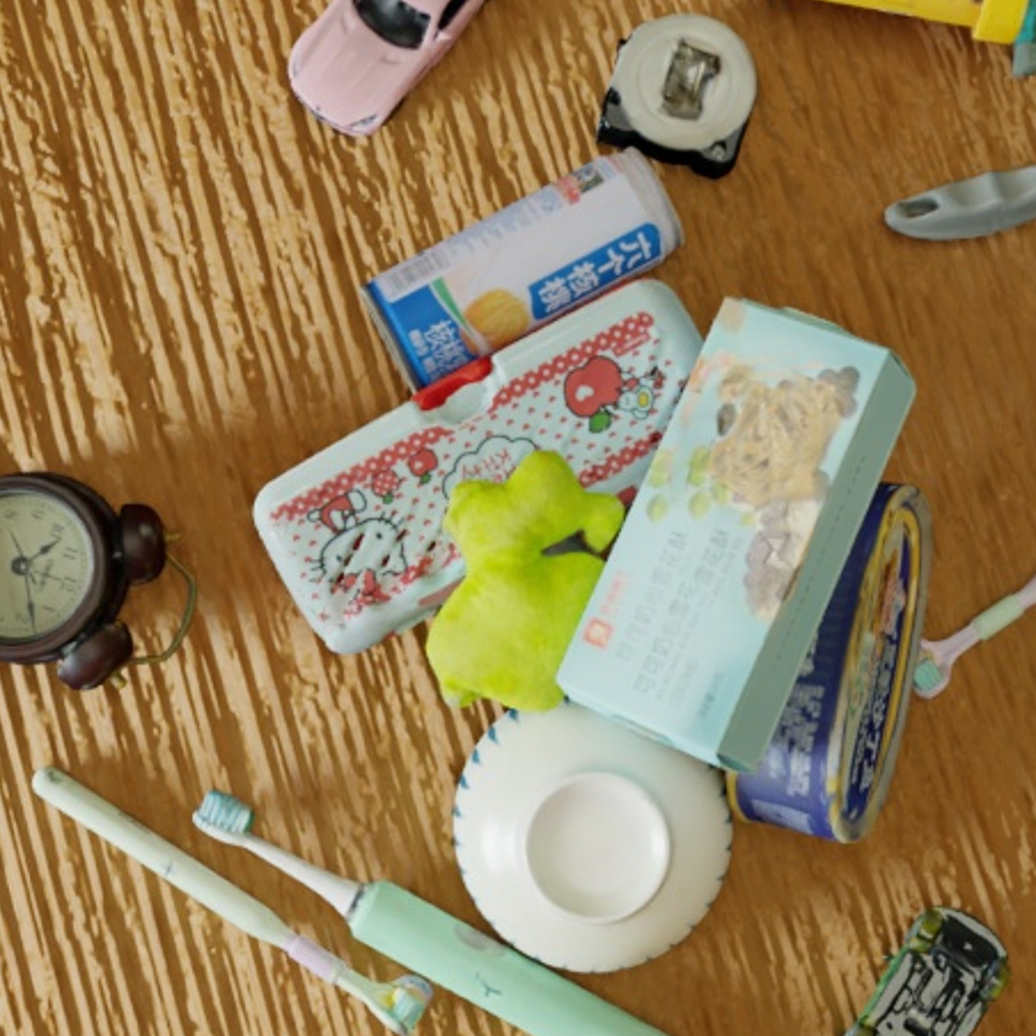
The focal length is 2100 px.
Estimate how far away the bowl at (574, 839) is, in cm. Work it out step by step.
Endpoints: (452, 839), (732, 839)
Actual span: about 11.3 cm
Span in pixels = 732 - 452 = 280 px
Depth = focal length * actual span / span in pixels = 2100 * 11.3 / 280 = 84.8 cm
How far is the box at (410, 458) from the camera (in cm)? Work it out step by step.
Endpoints: (282, 583), (699, 339)
Actual span: about 20.2 cm
Span in pixels = sqrt((699 - 282)^2 + (583 - 339)^2) = 483 px
Depth = focal length * actual span / span in pixels = 2100 * 20.2 / 483 = 87.8 cm
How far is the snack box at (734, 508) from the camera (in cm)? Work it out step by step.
Endpoints: (833, 325), (653, 738)
Actual span: about 17.8 cm
Span in pixels = sqrt((833 - 653)^2 + (738 - 325)^2) = 451 px
Depth = focal length * actual span / span in pixels = 2100 * 17.8 / 451 = 82.9 cm
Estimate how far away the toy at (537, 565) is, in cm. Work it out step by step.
Endpoints: (548, 450), (461, 706)
Actual span: about 10.9 cm
Span in pixels = sqrt((548 - 461)^2 + (706 - 450)^2) = 270 px
Depth = focal length * actual span / span in pixels = 2100 * 10.9 / 270 = 84.8 cm
